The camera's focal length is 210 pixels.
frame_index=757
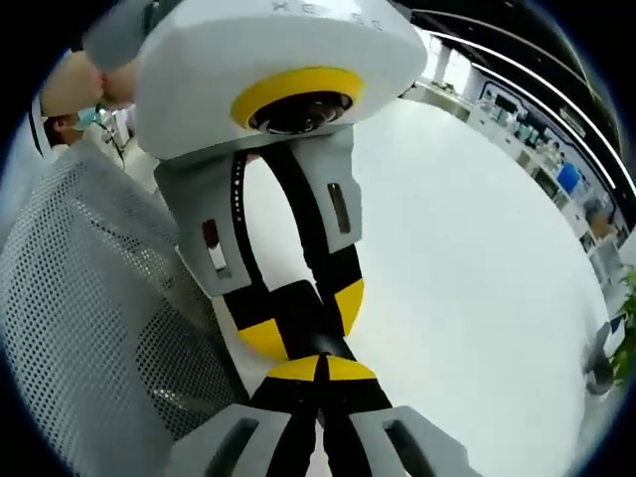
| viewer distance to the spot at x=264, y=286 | 4.7 in. |
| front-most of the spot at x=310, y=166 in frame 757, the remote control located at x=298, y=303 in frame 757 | The spot at x=310, y=166 in frame 757. |
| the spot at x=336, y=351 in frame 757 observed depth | 5.6 in. |
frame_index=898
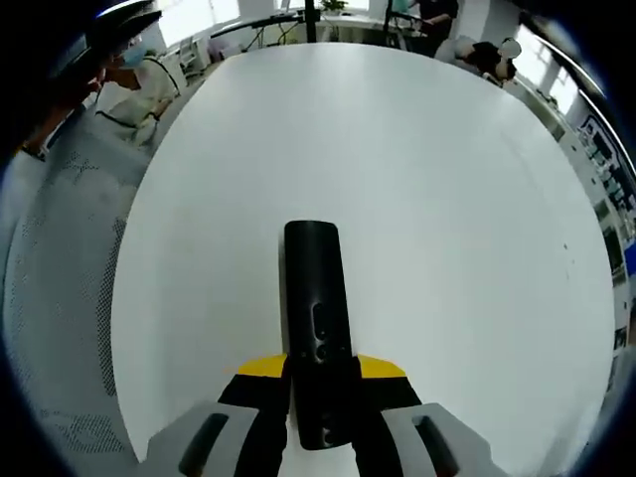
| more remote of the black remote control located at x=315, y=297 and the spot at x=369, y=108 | The spot at x=369, y=108. |
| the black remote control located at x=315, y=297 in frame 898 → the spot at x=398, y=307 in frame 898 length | 2.6 in. |
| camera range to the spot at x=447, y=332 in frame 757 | 6.3 in. |
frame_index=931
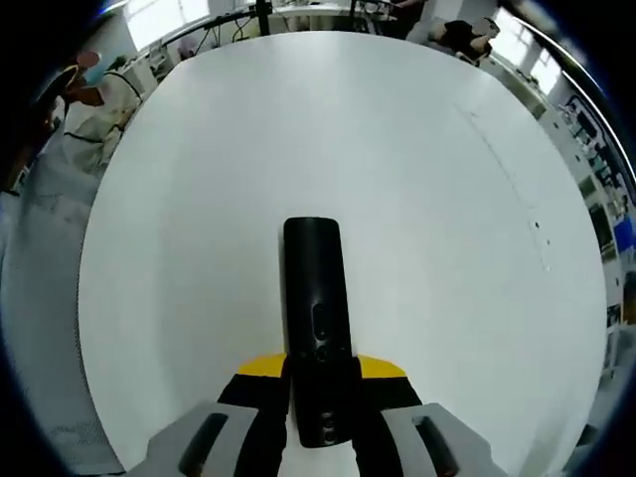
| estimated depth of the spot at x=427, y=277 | 5.8 in. |
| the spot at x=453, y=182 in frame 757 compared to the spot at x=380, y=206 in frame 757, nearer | The spot at x=380, y=206 in frame 757. |
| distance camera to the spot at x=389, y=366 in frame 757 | 5.6 in. |
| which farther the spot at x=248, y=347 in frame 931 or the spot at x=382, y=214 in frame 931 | The spot at x=382, y=214 in frame 931. |
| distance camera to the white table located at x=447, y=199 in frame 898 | 6.8 in. |
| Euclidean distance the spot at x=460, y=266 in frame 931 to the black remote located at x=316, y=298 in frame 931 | 5.1 in. |
